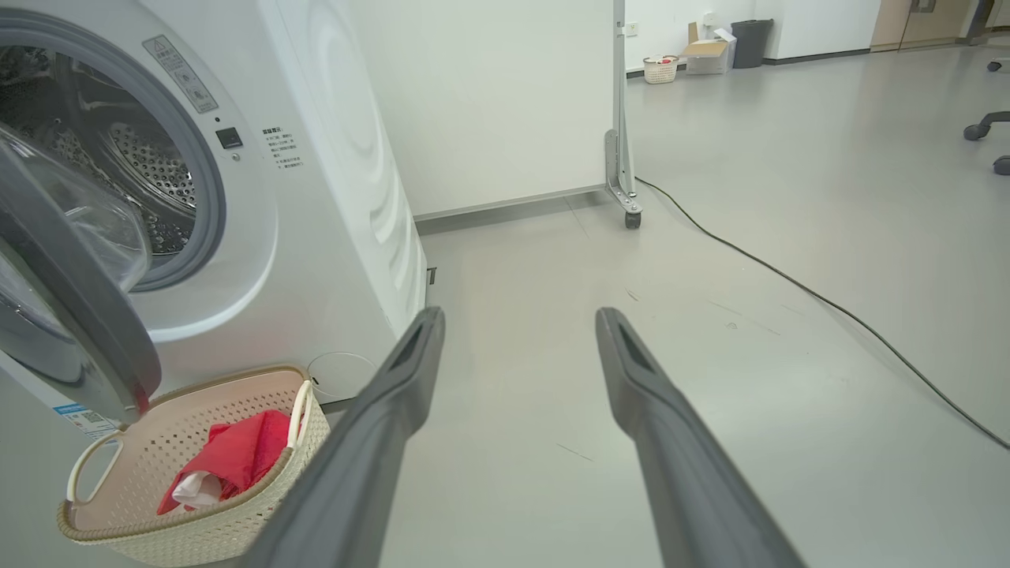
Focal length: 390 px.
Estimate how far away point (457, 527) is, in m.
0.49
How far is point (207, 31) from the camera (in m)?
0.35
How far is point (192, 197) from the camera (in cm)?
48.1
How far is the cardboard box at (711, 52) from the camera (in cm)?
287.1
